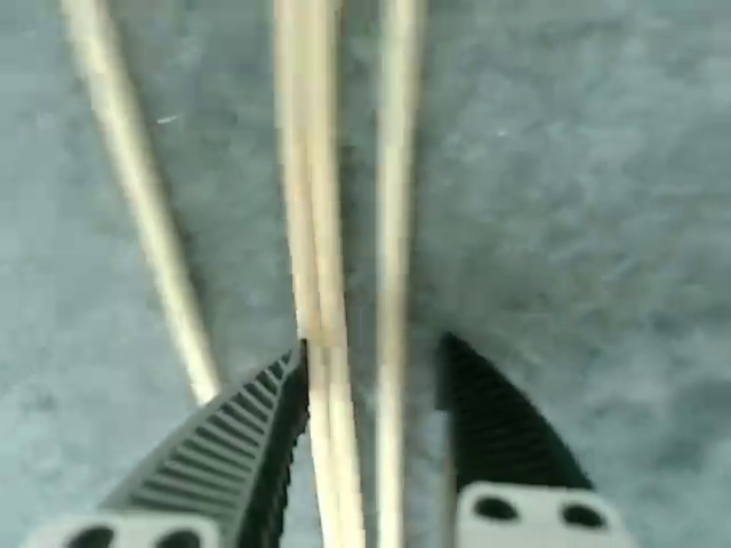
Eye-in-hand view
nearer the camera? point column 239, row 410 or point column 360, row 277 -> point column 239, row 410
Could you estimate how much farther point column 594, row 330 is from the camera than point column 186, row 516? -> 0.043 m
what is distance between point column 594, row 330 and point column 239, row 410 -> 0.080 m
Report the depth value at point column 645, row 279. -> 0.112 m
